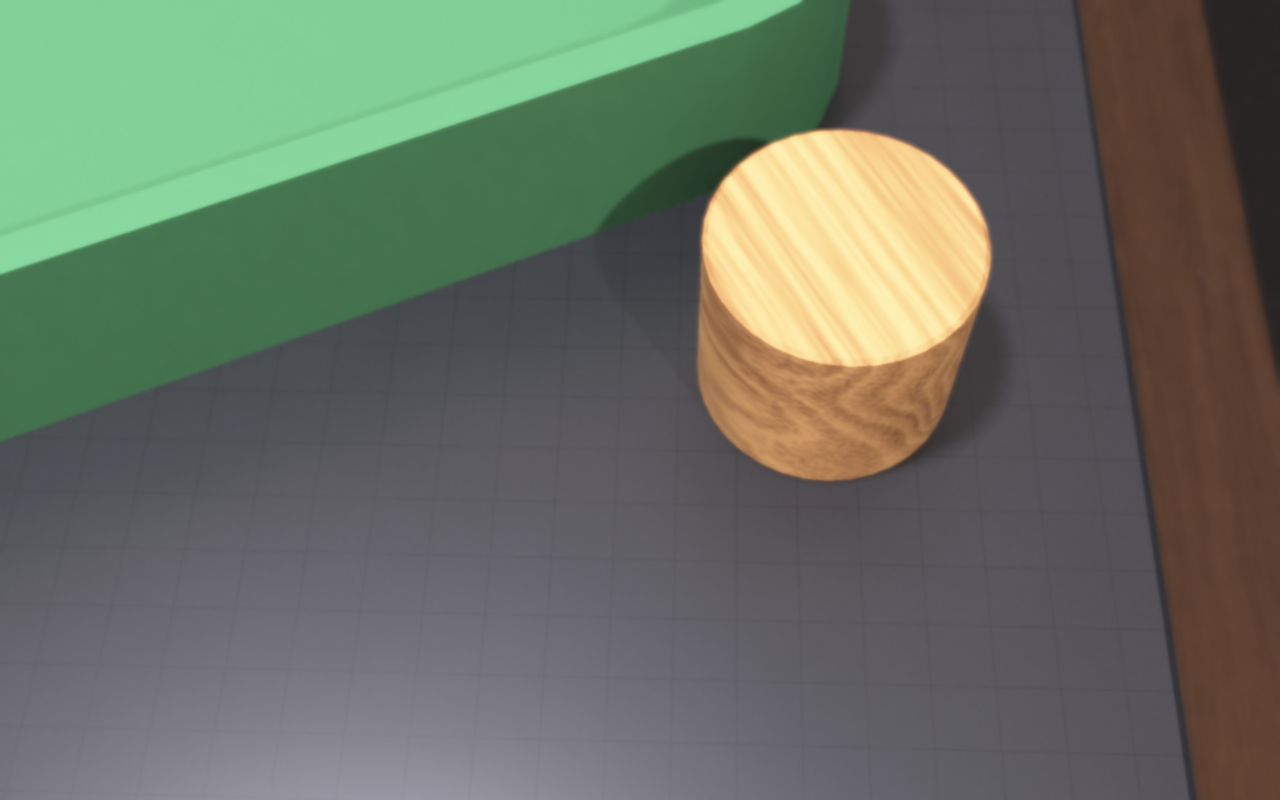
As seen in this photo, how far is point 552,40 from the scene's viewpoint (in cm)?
31.3

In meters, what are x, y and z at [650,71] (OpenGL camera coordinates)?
(0.002, 0.056, -0.260)

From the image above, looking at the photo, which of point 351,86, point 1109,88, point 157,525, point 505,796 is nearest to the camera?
point 505,796

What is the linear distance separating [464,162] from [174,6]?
100 mm

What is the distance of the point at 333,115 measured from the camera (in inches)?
11.98

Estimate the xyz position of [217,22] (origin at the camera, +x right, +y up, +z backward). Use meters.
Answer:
(-0.088, 0.079, -0.317)

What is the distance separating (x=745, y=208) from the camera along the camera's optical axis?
0.245 metres

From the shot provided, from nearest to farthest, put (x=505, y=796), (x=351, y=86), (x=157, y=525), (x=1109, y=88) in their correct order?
(x=505, y=796), (x=157, y=525), (x=351, y=86), (x=1109, y=88)

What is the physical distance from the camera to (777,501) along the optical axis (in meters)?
0.265

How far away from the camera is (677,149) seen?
0.923ft

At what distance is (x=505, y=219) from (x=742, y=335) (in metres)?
0.062

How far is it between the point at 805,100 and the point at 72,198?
14.4 centimetres

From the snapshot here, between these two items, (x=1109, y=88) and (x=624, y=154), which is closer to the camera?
(x=624, y=154)

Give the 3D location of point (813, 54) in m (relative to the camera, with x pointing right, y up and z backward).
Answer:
(0.032, 0.064, -0.281)

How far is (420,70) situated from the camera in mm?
310

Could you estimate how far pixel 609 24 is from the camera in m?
0.315

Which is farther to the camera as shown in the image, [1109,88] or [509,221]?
[1109,88]

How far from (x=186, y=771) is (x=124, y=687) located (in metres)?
0.019

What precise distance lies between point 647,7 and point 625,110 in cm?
6.1

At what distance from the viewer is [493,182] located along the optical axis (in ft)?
0.878

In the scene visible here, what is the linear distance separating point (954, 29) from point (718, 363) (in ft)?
0.359

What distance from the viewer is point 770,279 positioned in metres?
0.238

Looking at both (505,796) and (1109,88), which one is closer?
(505,796)
